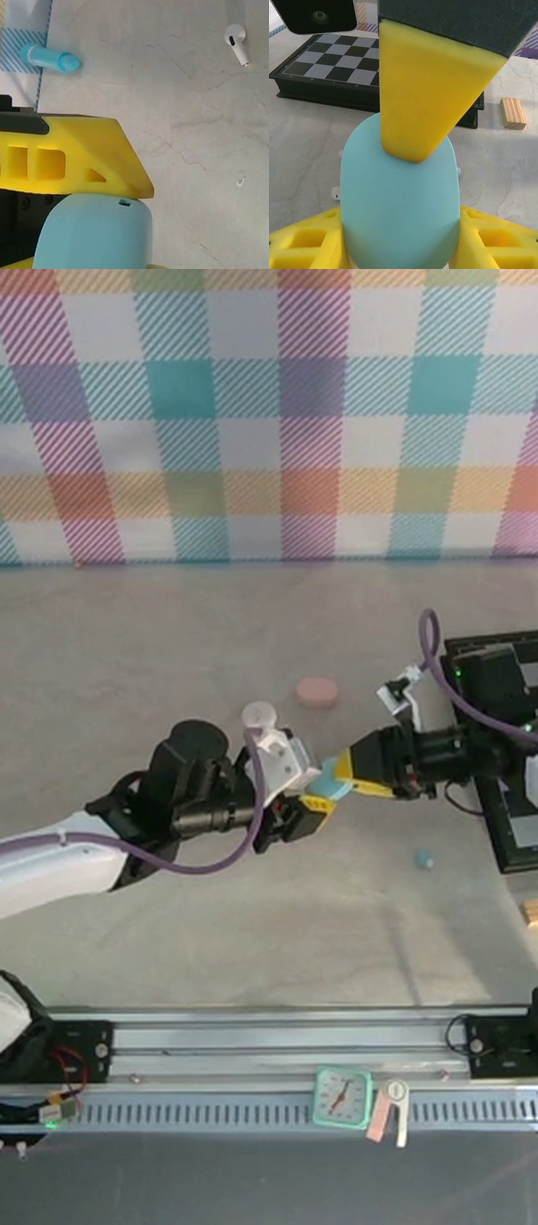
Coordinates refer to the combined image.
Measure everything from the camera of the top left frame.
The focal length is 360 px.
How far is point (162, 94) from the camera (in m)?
0.36
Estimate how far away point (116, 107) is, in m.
0.45
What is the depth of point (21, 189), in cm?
11.9
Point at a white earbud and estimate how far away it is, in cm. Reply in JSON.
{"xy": [237, 44], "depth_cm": 26.0}
